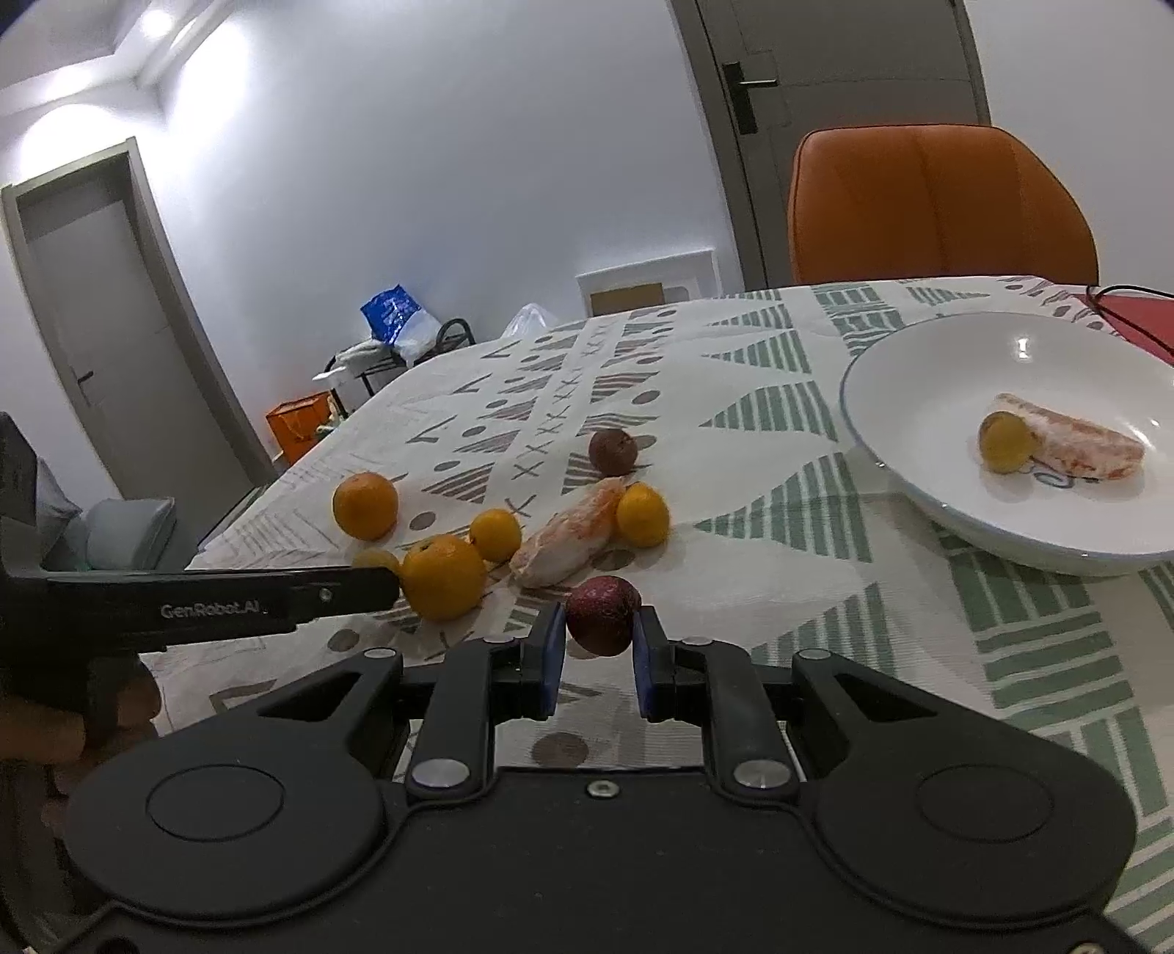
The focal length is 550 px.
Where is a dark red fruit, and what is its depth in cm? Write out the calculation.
Pixel: (600, 613)
Edges: (603, 576), (603, 656)
Apparent span = 656 - 576 = 80 px
Real span ≈ 2.1 cm
Distance from the camera = focal length × real span / apparent span = 550 × 2.1 / 80 = 14.4 cm
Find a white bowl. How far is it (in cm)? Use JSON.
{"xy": [918, 382], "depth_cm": 24.6}
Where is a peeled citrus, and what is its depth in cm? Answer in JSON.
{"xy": [573, 541], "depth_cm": 23.2}
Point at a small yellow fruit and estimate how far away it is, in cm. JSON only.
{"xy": [1007, 442], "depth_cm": 18.8}
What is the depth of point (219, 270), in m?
2.062
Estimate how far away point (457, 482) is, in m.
0.324
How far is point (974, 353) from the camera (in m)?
0.247
